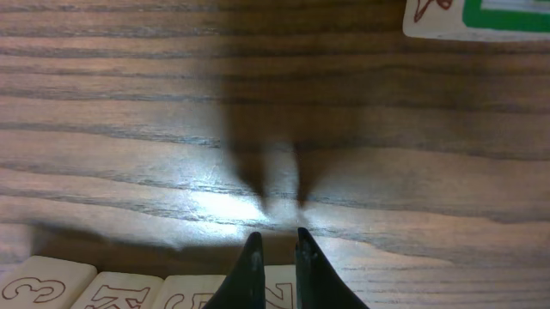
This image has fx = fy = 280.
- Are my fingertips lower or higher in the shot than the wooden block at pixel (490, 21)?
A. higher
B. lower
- B. lower
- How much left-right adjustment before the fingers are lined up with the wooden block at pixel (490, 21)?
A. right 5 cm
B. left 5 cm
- A. right 5 cm
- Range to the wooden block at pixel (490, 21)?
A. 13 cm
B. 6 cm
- B. 6 cm
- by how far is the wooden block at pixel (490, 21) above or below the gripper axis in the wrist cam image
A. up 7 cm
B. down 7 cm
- A. up 7 cm
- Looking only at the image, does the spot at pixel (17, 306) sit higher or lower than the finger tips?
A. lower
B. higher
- A. lower
